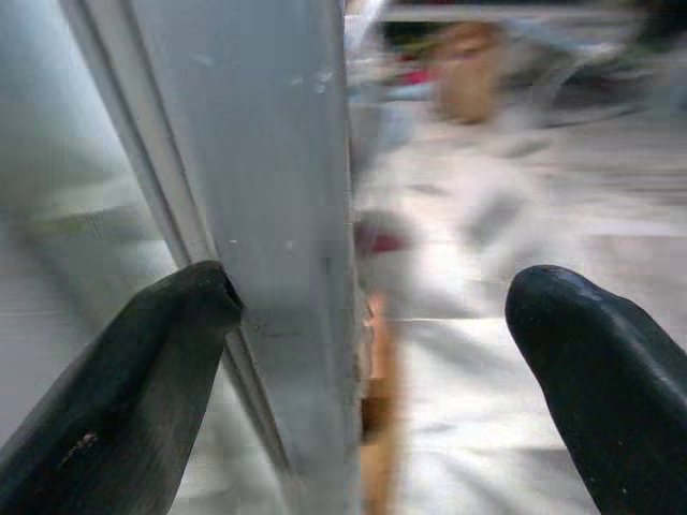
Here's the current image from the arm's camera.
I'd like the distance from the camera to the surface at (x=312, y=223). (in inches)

about 3.4 in

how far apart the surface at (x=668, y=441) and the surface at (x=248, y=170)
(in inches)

about 3.4 in

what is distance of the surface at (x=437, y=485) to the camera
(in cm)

about 76.5 cm

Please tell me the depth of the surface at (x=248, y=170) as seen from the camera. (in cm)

about 7.7 cm

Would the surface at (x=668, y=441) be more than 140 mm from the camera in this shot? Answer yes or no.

no

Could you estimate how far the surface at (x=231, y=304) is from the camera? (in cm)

about 8.7 cm

